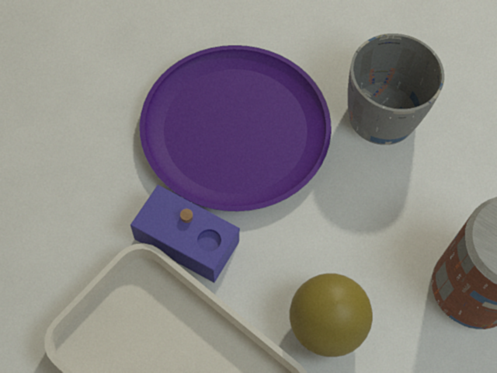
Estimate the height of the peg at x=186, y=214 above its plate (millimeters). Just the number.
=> 6
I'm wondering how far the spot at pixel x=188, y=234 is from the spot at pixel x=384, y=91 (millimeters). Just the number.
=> 241
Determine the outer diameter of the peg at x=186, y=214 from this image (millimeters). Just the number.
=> 10
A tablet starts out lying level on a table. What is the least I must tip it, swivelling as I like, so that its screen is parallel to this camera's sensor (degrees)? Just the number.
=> 26
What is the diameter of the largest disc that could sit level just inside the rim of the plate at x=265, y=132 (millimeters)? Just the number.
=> 166
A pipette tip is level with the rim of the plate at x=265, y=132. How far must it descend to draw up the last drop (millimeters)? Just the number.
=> 10
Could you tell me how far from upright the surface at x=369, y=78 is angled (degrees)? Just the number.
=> 9
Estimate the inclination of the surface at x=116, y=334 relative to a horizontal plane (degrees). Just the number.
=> 0
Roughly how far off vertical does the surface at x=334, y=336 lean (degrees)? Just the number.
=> 43
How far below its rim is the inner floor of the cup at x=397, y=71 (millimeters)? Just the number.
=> 66
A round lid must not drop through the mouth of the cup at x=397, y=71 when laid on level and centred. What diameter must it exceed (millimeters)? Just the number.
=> 76
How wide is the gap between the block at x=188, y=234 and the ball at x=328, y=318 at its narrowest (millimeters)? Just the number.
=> 66
